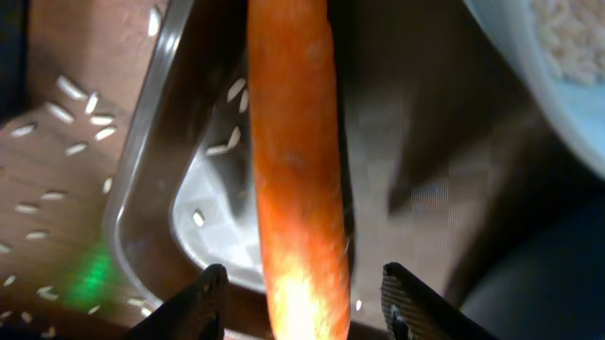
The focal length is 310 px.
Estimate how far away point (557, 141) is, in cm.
9.1
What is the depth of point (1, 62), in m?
0.074
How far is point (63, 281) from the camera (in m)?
0.127
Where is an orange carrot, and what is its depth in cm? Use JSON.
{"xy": [290, 43], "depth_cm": 6.6}
